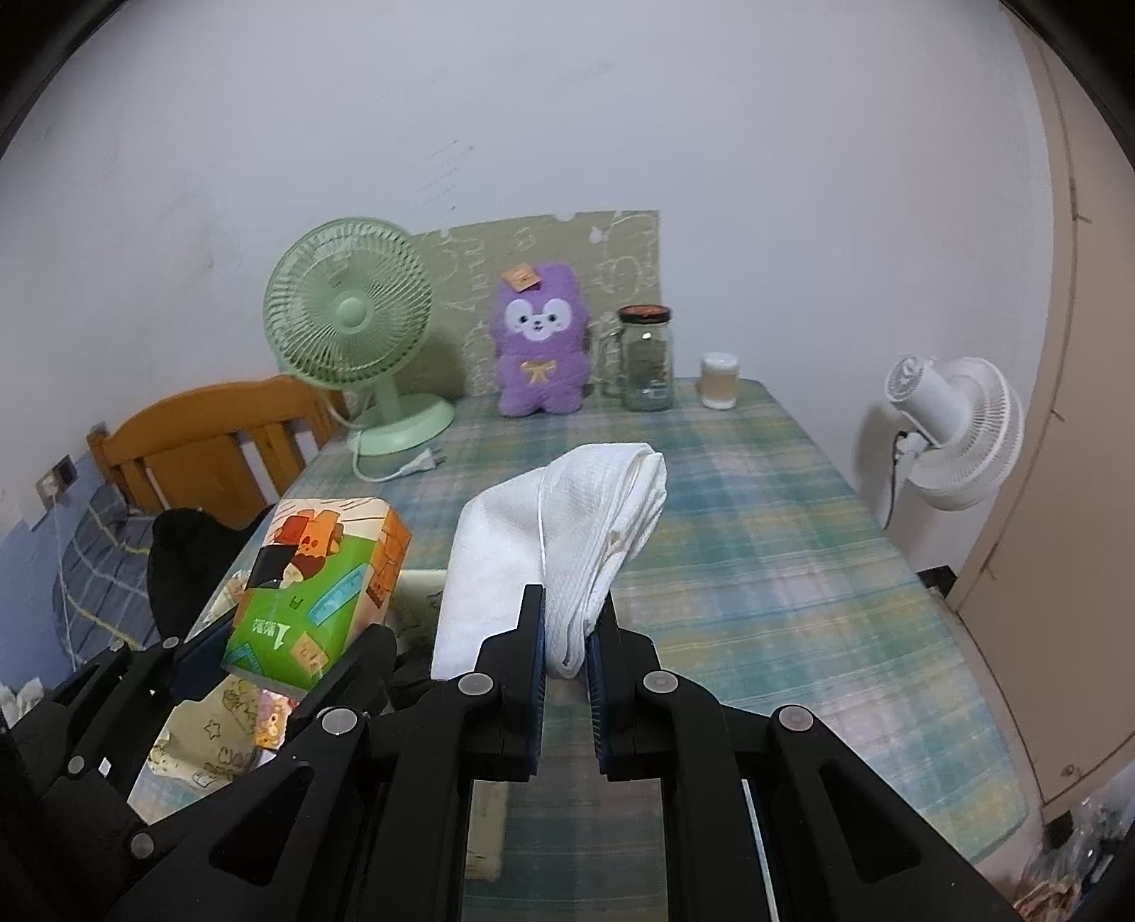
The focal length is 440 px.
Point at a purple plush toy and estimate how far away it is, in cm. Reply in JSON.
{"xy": [538, 325], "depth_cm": 57.2}
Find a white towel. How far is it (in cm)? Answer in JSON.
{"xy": [561, 526], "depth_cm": 12.4}
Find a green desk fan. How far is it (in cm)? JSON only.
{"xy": [348, 296], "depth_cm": 42.1}
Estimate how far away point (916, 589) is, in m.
0.287
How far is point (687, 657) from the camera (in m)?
0.283
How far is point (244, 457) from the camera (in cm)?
76.5
